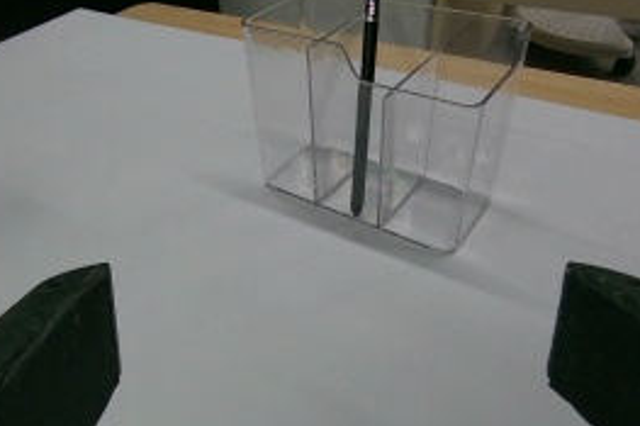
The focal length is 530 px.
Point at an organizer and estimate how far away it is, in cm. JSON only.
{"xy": [448, 52], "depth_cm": 26.6}
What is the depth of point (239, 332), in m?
0.251
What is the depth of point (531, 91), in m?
0.432
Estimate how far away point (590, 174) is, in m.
0.316
